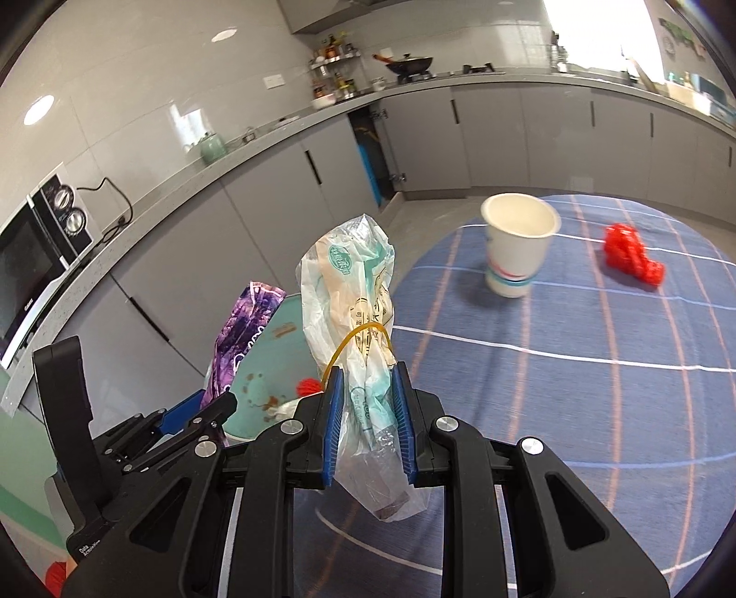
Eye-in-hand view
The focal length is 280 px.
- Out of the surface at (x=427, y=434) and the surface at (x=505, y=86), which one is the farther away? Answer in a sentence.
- I think the surface at (x=505, y=86).
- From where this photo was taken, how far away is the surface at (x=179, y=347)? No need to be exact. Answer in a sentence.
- The surface at (x=179, y=347) sits about 0.62 m away.
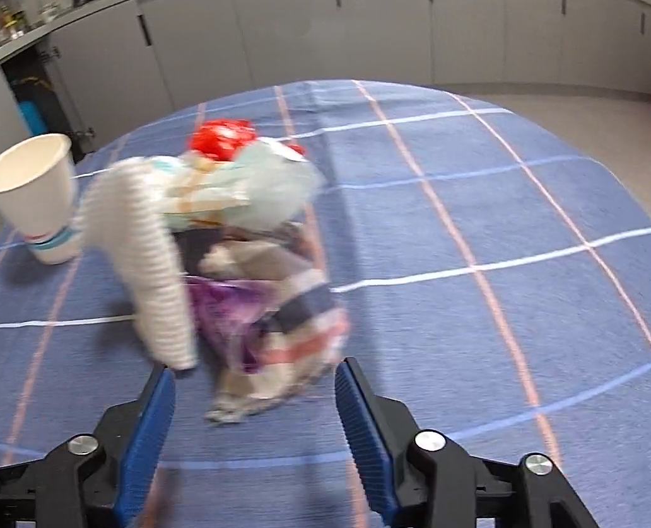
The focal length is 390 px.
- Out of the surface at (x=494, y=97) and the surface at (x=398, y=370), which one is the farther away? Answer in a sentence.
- I think the surface at (x=494, y=97).
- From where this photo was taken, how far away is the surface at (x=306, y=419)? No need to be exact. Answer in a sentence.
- The surface at (x=306, y=419) sits about 0.17 m away.
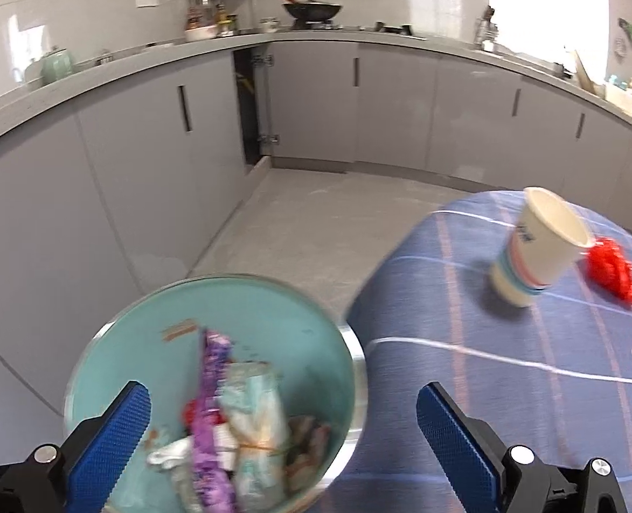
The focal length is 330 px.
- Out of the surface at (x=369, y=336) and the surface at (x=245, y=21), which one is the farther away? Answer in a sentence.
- I think the surface at (x=245, y=21).
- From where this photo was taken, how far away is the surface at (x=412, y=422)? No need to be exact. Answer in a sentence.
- The surface at (x=412, y=422) sits about 0.17 m away.
